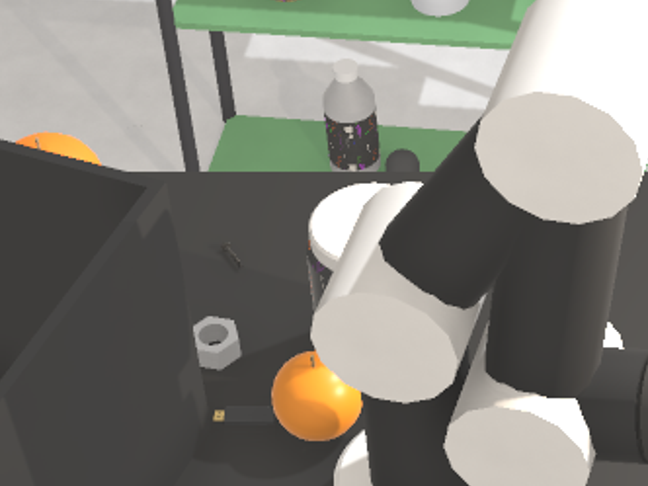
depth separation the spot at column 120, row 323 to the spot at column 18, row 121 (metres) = 1.58
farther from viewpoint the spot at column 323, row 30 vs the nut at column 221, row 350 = spot at column 323, row 30
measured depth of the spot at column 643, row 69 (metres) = 1.13
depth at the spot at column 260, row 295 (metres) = 1.59
